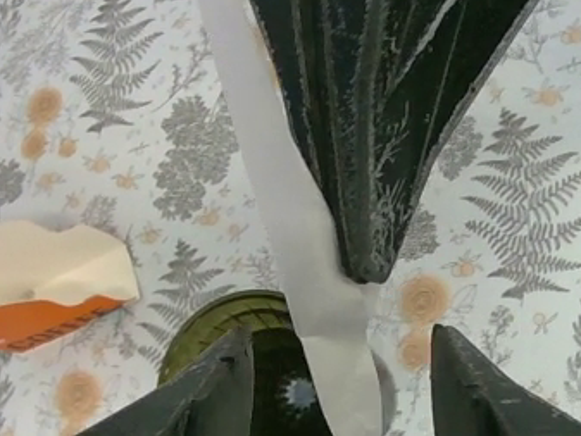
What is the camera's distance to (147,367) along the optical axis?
58.8 centimetres

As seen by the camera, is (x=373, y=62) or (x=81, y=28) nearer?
(x=373, y=62)

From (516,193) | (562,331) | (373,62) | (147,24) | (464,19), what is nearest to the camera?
(373,62)

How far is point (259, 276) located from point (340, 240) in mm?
448

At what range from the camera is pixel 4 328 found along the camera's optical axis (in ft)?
1.836

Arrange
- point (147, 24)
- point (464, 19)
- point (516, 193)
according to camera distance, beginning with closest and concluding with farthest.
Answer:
1. point (464, 19)
2. point (516, 193)
3. point (147, 24)

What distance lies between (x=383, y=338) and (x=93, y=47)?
1.362ft

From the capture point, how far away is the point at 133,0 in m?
0.701

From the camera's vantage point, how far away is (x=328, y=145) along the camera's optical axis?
0.124 m

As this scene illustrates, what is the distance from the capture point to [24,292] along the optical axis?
21.88 inches

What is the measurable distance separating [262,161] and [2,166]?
627mm

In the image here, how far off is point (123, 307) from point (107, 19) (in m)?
0.295

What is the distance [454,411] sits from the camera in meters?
0.109

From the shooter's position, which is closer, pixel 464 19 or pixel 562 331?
pixel 464 19

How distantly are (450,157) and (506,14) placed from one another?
1.377 ft

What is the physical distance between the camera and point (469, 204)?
0.535 m

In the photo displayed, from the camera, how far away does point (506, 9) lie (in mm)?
140

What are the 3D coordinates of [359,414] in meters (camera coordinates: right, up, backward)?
(0.015, -0.044, -0.147)

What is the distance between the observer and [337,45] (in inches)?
4.50

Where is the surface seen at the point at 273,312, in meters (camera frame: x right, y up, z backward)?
(-0.009, -0.050, -0.357)

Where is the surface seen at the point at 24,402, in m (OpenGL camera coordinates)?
(-0.237, -0.166, -0.617)

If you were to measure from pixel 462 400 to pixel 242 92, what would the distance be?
2.93 inches

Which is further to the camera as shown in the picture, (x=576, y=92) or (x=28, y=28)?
(x=28, y=28)
